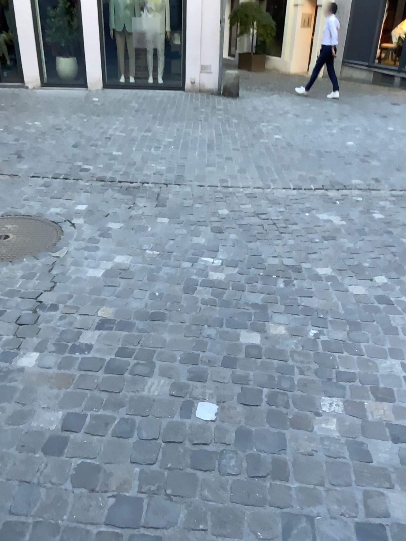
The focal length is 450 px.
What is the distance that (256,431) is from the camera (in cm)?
165

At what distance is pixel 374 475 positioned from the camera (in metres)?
1.50

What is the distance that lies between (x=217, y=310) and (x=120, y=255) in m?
0.84

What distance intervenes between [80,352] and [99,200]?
78.7 inches

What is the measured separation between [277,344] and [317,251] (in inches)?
43.7

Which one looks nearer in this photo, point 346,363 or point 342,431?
point 342,431

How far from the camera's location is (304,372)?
1952 millimetres

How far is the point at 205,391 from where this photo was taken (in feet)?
6.01

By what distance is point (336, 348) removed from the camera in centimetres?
211

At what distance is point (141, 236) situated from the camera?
10.3ft

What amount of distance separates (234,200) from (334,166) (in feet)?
5.05

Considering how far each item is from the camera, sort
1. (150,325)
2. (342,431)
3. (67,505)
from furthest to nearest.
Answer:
(150,325), (342,431), (67,505)

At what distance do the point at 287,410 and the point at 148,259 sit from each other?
142 cm

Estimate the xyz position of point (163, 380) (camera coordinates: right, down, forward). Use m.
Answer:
(-0.16, 0.48, 1.88)

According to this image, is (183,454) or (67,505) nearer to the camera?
(67,505)

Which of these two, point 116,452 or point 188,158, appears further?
point 188,158

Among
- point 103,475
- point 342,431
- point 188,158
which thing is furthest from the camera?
point 188,158

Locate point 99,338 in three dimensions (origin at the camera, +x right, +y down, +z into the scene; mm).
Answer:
(-481, 344, 2115)

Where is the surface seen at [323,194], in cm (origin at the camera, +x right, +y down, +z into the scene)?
(110, -64, 409)

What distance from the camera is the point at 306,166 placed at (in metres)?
4.78

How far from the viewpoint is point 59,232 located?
3184 millimetres

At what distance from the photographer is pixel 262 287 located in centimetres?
259

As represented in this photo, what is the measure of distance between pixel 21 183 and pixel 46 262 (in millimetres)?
1643
